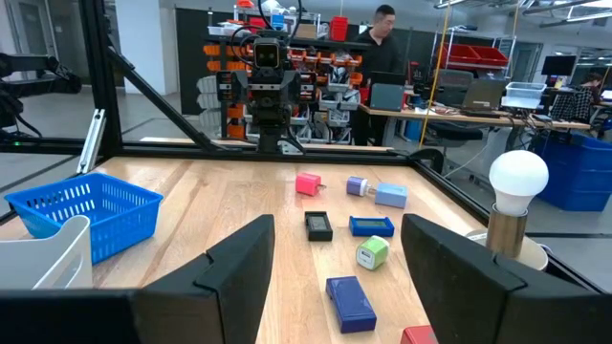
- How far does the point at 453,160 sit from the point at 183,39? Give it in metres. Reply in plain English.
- A straight line from the point at 183,39 to the point at 453,160 would be 3.75 meters long.
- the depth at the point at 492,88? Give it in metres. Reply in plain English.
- The distance between the lens and the point at 492,88 is 2.63 meters.
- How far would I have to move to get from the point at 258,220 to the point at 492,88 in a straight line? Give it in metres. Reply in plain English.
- The segment joining the point at 258,220 and the point at 492,88 has a length of 3.08 meters.
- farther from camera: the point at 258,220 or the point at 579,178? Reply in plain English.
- Of the two, the point at 258,220 and the point at 579,178, the farther is the point at 579,178.
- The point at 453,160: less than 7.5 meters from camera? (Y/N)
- Y
